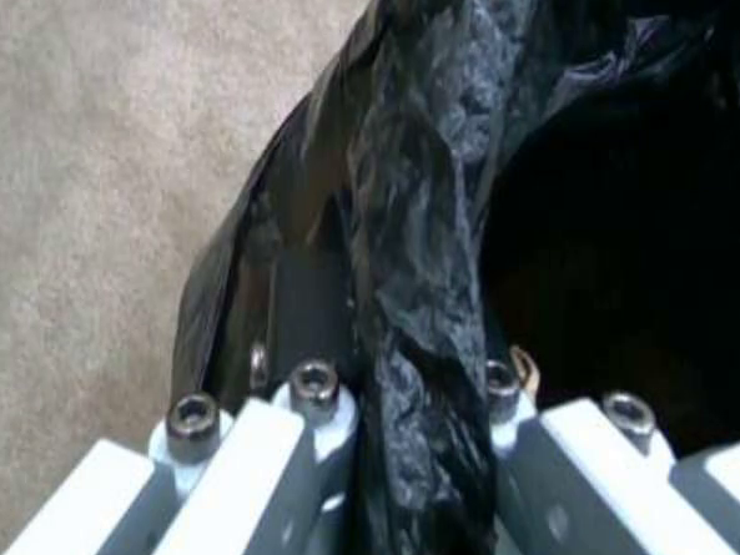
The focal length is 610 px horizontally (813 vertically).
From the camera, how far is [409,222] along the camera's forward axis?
9.0 centimetres

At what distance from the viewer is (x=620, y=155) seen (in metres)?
0.208

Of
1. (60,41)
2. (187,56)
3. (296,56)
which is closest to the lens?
(60,41)

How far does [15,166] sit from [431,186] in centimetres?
43.8

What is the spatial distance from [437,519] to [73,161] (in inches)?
17.95

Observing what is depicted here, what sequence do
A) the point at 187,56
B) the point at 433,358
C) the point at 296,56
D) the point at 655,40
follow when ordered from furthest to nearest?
the point at 296,56 → the point at 187,56 → the point at 655,40 → the point at 433,358

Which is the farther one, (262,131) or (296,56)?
(296,56)

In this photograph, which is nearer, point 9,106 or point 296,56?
point 9,106

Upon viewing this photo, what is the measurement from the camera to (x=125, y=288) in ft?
1.467

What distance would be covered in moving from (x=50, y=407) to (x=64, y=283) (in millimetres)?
70

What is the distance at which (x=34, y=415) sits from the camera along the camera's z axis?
1.244 ft

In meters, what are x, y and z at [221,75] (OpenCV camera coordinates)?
(-0.147, -0.151, 0.588)

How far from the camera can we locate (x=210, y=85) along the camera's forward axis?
1.886ft

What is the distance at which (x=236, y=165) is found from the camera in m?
0.558

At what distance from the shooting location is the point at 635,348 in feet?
0.800

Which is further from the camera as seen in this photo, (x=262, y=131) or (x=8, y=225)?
(x=262, y=131)

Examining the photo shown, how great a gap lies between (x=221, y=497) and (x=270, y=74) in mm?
596

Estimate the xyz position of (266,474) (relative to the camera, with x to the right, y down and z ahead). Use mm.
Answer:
(-12, 17, 72)

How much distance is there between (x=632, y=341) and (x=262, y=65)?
18.83 inches

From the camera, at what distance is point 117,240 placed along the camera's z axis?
0.458 metres

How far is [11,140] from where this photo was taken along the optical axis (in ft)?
1.421

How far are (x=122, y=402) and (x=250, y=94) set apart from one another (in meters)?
0.281

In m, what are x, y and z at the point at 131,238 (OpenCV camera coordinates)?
(-0.188, -0.023, 0.465)
